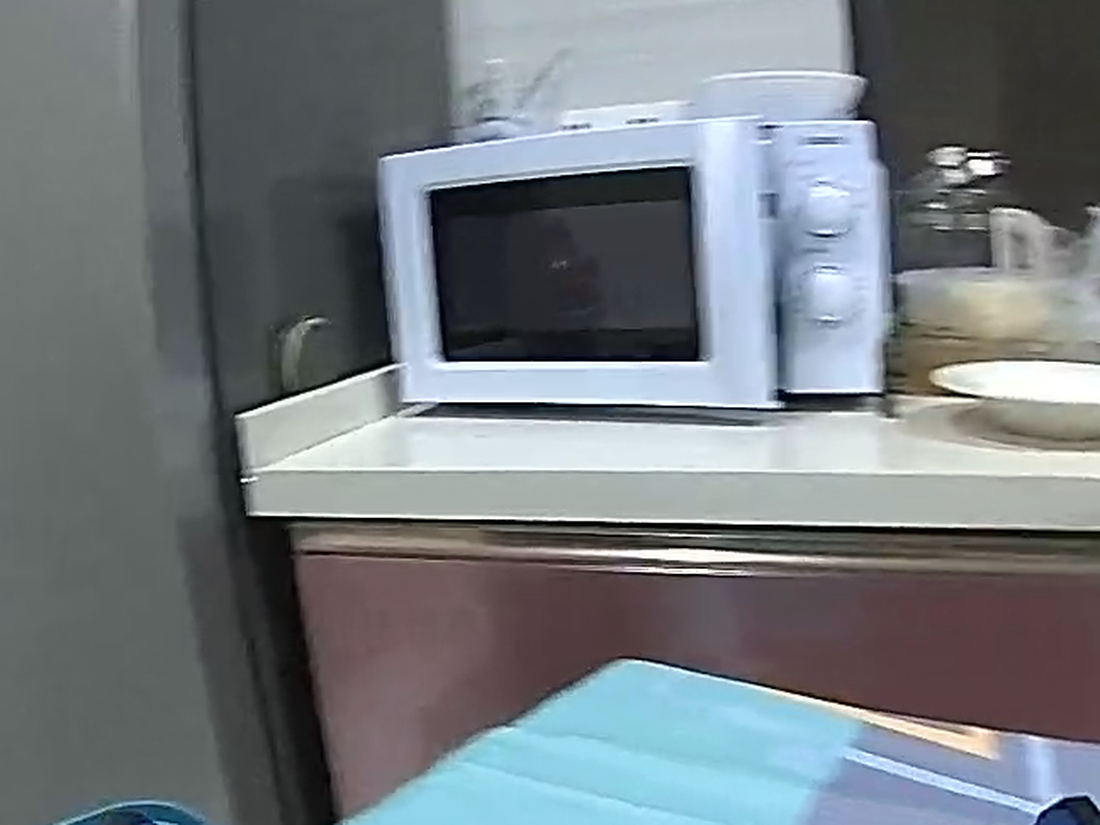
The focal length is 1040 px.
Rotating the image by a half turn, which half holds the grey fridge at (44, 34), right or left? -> Right
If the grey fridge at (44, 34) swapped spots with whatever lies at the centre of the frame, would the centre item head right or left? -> Left
